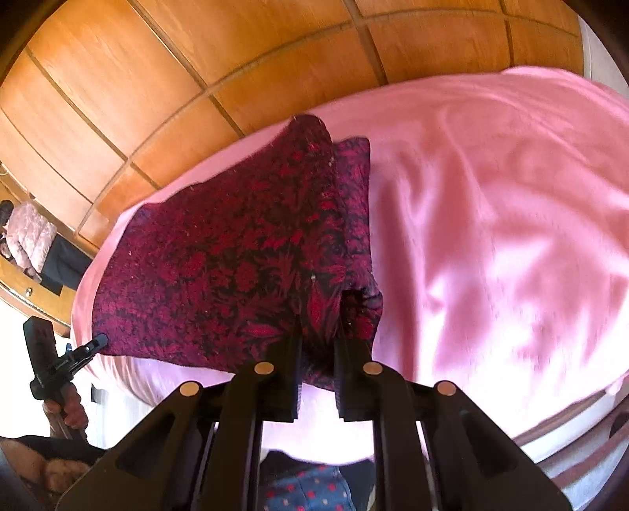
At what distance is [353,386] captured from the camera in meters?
0.070

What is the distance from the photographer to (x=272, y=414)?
6.7 centimetres

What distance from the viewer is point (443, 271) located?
173 millimetres

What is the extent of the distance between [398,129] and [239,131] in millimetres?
425

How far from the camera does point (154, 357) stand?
7.97 inches

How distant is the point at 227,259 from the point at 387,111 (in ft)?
1.180

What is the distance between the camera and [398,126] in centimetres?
30.2

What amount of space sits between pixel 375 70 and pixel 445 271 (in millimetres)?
491

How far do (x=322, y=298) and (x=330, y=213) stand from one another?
0.164 ft

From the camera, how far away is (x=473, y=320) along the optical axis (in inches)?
5.64

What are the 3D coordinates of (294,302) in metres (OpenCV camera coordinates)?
(-0.010, 0.021, 0.128)

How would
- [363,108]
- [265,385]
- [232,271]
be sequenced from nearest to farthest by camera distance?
[265,385] < [232,271] < [363,108]

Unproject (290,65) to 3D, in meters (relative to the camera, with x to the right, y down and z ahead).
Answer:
(-0.047, -0.429, 0.399)

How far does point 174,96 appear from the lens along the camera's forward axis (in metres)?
0.425

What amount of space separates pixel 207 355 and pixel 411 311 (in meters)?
0.154

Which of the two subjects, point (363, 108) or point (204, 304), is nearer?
point (204, 304)

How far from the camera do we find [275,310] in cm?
13.7

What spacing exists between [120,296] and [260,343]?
24.1 cm

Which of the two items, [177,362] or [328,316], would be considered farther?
[177,362]

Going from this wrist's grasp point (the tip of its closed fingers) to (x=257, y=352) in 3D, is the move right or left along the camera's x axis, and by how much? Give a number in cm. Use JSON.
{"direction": "left", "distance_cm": 3.4}

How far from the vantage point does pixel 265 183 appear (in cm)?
19.0

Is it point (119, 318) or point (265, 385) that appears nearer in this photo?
point (265, 385)

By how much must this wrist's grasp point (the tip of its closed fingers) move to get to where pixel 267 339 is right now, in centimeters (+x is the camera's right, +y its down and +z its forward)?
(-2.7, 0.7, 0.4)

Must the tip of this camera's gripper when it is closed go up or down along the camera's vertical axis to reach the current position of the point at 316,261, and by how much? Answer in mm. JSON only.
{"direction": "up", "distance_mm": 37}

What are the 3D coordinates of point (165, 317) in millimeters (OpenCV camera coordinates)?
(-134, 50, 191)

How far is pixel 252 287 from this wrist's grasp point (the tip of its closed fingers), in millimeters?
50

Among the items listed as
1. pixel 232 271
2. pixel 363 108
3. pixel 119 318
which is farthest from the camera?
pixel 363 108
